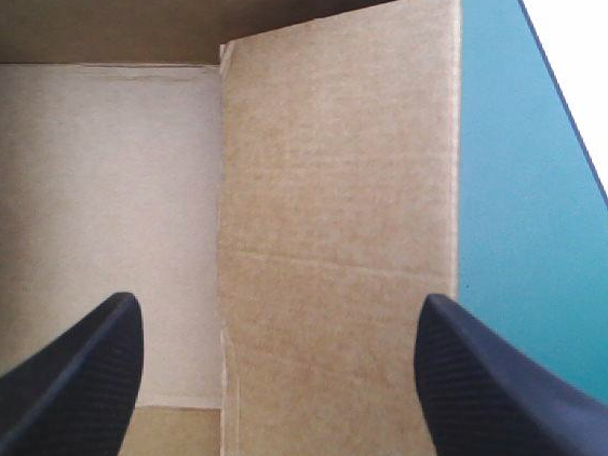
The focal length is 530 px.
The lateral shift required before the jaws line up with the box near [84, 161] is 10.2 cm left.
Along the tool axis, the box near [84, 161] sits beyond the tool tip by 16.8 cm.
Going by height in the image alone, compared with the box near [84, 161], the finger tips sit lower.
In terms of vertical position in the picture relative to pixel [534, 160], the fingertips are further down.
